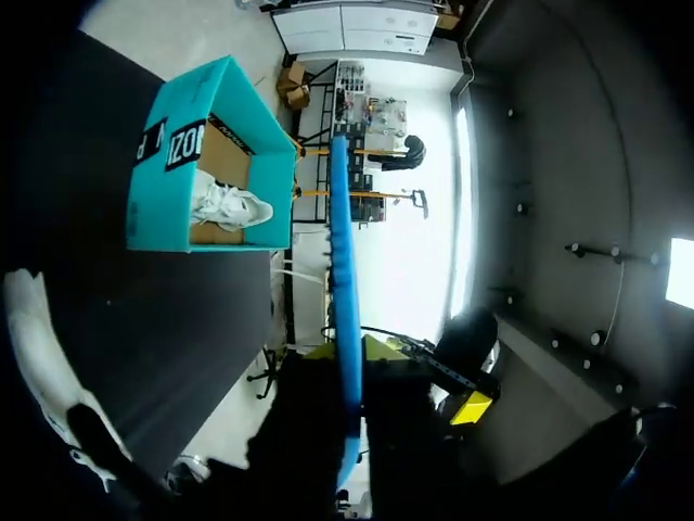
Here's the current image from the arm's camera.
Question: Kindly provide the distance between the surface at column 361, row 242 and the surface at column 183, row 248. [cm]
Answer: 292.7 centimetres

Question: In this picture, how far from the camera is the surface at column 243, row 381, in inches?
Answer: 71.6 inches

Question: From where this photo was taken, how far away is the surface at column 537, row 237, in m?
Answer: 2.272 metres

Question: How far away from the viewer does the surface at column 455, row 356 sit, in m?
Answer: 0.231 metres

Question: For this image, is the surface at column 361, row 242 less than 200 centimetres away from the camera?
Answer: No

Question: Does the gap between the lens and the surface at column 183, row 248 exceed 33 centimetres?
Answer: No

